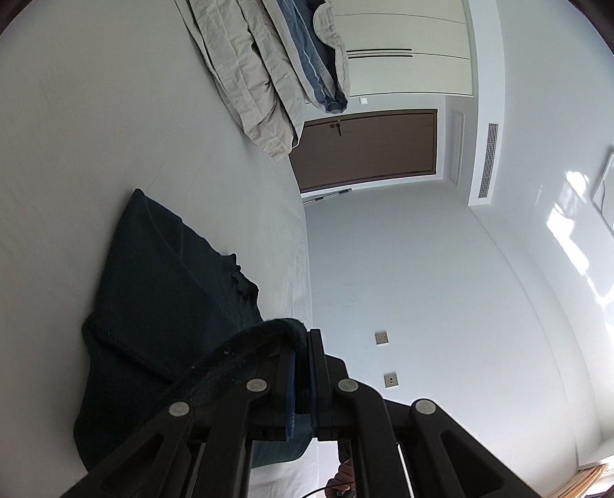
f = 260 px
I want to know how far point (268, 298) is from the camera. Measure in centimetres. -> 62.1 cm
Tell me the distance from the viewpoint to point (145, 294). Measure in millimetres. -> 198 mm
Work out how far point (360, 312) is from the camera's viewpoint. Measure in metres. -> 1.902 m
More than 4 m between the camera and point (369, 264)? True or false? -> false
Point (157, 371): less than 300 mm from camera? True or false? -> true
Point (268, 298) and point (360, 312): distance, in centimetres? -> 142.8 cm
